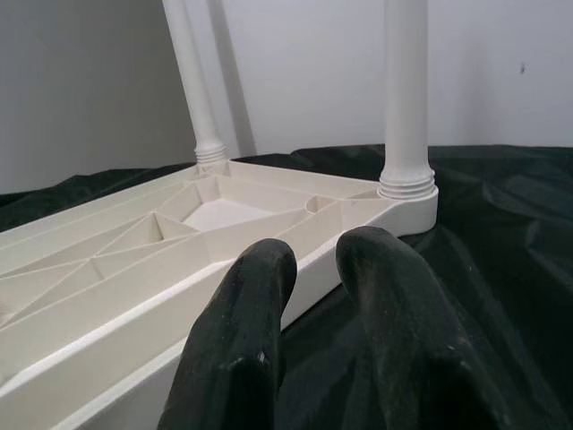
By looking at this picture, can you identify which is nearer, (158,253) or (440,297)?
(440,297)

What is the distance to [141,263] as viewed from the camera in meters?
0.285

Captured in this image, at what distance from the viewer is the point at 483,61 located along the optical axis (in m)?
0.407

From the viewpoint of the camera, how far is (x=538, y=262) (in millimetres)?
258

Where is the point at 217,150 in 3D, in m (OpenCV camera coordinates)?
(-0.111, -0.096, 0.580)

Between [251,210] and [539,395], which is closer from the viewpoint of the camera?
[539,395]

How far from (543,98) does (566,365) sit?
327 millimetres

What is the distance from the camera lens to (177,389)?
2.31 inches

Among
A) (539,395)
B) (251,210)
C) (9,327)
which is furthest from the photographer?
(251,210)

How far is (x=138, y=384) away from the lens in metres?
0.157

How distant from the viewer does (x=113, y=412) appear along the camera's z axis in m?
0.152

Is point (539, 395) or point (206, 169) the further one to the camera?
point (206, 169)

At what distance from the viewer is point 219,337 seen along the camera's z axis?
2.42 inches

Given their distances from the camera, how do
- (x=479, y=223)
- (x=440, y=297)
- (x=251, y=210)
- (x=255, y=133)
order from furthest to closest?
(x=255, y=133)
(x=251, y=210)
(x=479, y=223)
(x=440, y=297)

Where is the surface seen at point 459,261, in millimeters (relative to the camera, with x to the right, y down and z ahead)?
(130, 38, 269)

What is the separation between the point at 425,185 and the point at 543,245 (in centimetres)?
9.9

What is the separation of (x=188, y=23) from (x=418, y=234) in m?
0.448

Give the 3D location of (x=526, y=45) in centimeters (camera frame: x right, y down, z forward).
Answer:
(25.8, -17.7, 38.4)

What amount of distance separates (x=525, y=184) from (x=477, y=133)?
0.257 feet

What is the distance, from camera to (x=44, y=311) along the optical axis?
0.240m

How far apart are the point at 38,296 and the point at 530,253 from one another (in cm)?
37.8

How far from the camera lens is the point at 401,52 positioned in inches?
10.91

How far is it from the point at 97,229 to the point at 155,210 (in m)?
0.079
